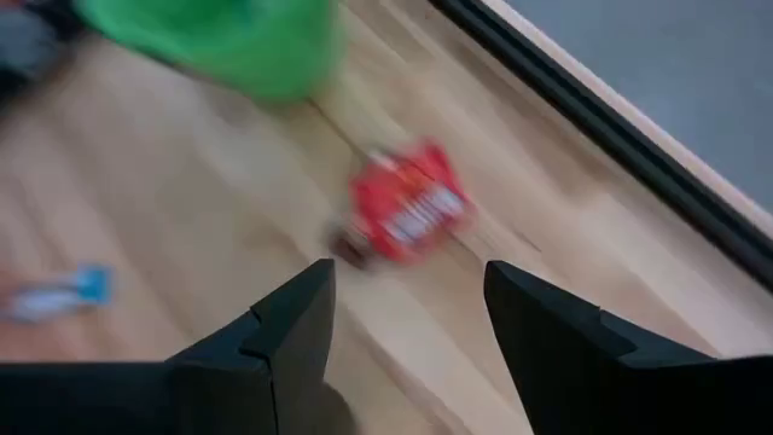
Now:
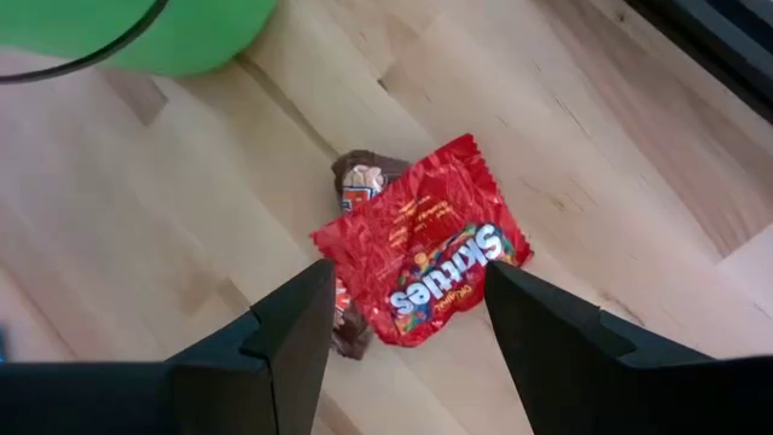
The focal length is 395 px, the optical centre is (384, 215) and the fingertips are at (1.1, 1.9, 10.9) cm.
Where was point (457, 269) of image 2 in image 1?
[430, 218]
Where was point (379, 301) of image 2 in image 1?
[384, 235]
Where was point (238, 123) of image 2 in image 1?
[302, 136]
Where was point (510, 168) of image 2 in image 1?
[463, 162]
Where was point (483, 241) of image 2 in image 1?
[447, 200]
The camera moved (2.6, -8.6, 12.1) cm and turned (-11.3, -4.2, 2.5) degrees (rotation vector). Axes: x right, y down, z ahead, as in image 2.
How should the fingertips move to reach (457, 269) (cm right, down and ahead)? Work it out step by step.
Same point in image 1: (430, 218)
Lens distortion: small
Corrected for the turn = (430, 218) rotated by (11.3, 4.2, -2.5) degrees = (459, 136)
Disparity in y = 136 − 269 = -133 px
Pixels from centre = 136 − 215 = -79 px
Depth = (focal length × move down − pixels from centre × move ahead) ÷ disparity = (395 × (-8.6) − (-79) × 12.1) ÷ (-133) = (-3397 − (-955.9)) ÷ (-133) = -2441.1 ÷ (-133) = 18.4 cm
Right of the camera = (x − centre x) × depth ÷ focal length = (457 − 384) × 18.4 ÷ 395 = 3.4 cm
Down from the camera = (y − centre y) × depth ÷ focal length = (269 − 215) × 18.4 ÷ 395 = 2.5 cm
Offset = (right, down, depth) − fingertips = (3.4, 2.5, 18.4) − (1.1, 1.9, 10.9) = (2.3, 0.6, 7.5) cm
Is that point where the fingertips would close? no
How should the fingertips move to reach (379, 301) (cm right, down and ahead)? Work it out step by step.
Same point in image 1: (384, 235)
Lens distortion: small
Corrected for the turn = (384, 235) rotated by (11.3, 4.2, -2.5) degrees = (412, 156)
Disparity in y = 156 − 301 = -145 px
Pixels from centre = 156 − 215 = -59 px
Depth = (focal length × move down − pixels from centre × move ahead) ÷ disparity = (395 × (-8.6) − (-59) × 12.1) ÷ (-145) = (-3397 − (-713.9)) ÷ (-145) = -2683.1 ÷ (-145) = 18.5 cm
Right of the camera = (x − centre x) × depth ÷ focal length = (379 − 384) × 18.5 ÷ 395 = -0.2 cm
Down from the camera = (y − centre y) × depth ÷ focal length = (301 − 215) × 18.5 ÷ 395 = 4.0 cm
Offset = (right, down, depth) − fingertips = (-0.2, 4.0, 18.5) − (1.1, 1.9, 10.9) = (-1.3, 2.1, 7.6) cm
Is that point where the fingertips would close? no
